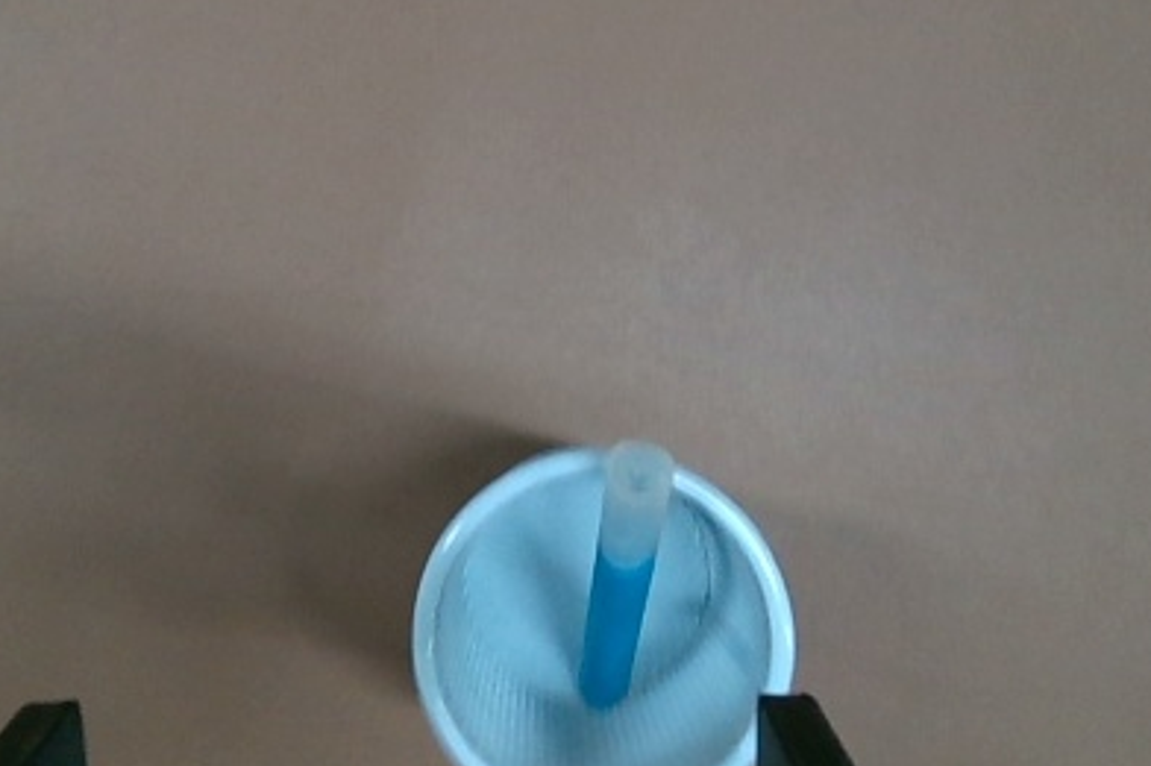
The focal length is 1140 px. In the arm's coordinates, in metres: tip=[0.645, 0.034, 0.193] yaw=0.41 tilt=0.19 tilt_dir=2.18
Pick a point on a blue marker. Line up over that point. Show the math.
Blue marker: pixel (638, 494)
Going straight down, the gripper lands at: (482, 534)
Error right in the image ≈ 0.040 m
Error up in the image ≈ 0.023 m
Image right, in the arm's axes = (cos(yaw), sin(yaw)) = (cos(0.41), sin(0.41)) = (0.917, 0.399)
Image up, in the arm's axes = (-sin(yaw), cos(yaw)) = (-0.399, 0.917)
Move = error right × image right + error up × image up = 0.040 × (0.917, 0.399) + 0.023 × (-0.399, 0.917) = (0.028, 0.037) m
Target = tip + move = (0.645, 0.034) + (0.028, 0.037) = (0.673, 0.071) m
Length of the move = √(0.028² + 0.037²) = 0.046 m
Already lined up (within 0.02 m)? 0.046 ≥ 0.02, so no
